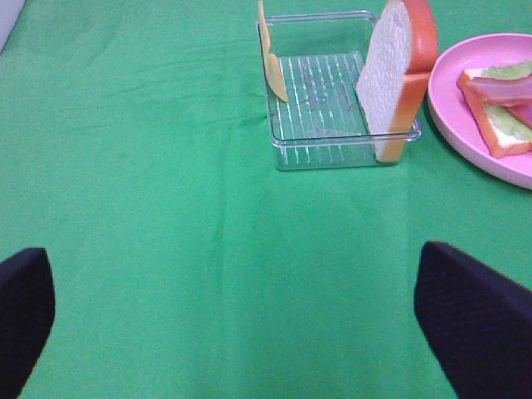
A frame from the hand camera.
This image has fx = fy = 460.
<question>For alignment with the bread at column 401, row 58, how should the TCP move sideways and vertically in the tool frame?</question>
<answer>14.0 cm right and 1.4 cm up in the gripper's own frame.</answer>
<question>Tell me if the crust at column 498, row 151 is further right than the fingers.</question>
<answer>Yes.</answer>
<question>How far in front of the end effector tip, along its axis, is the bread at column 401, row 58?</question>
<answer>27.4 cm forward.</answer>
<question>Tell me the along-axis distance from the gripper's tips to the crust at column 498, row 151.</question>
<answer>Still 30.3 cm.</answer>
